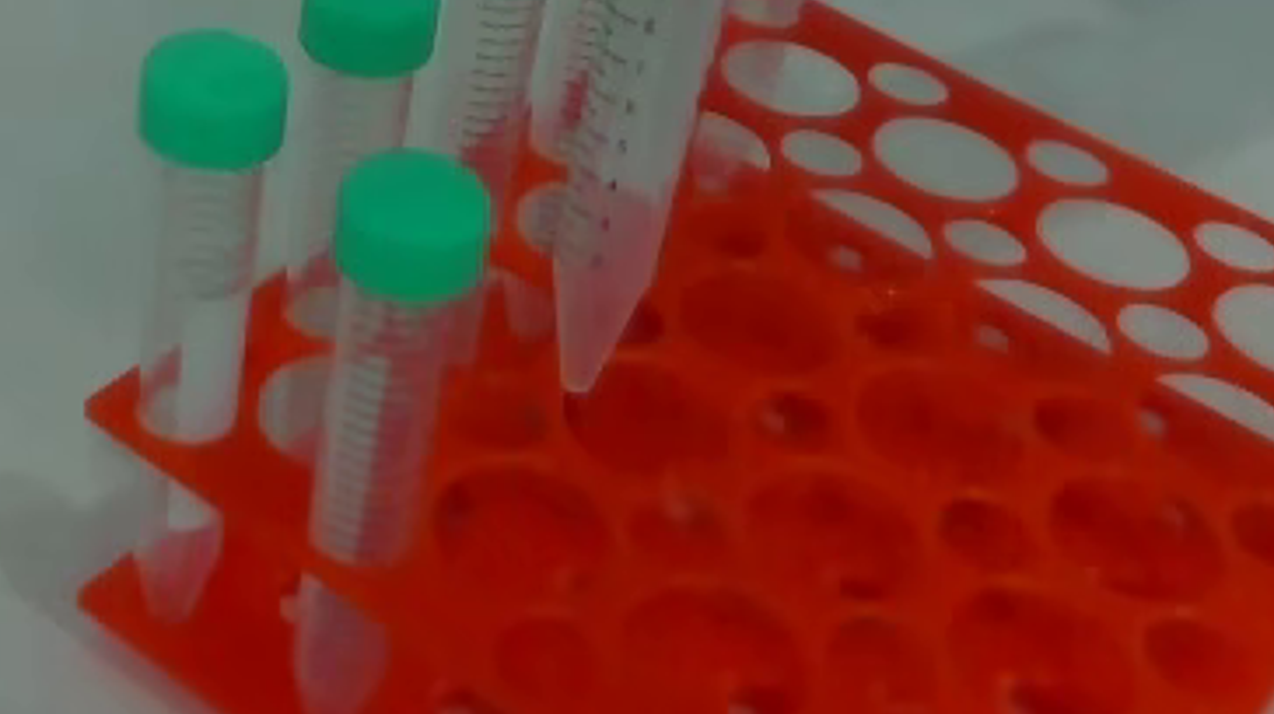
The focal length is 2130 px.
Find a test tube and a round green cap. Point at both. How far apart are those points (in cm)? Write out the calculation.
Test tube: pixel (218, 92), depth ≈ 28.3 cm
Round green cap: pixel (411, 208), depth ≈ 27.2 cm
Gap in the image plane ≈ 3.0 cm
Depth gap = 28.3 - 27.2 = 1.1 cm
Distance = sqrt(gap in the image plane^2 + depth gap^2) = sqrt(3.0^2 + 1.1^2) = 3.2 cm
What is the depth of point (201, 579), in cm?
34.9
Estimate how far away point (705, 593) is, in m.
0.326
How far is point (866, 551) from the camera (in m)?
0.352
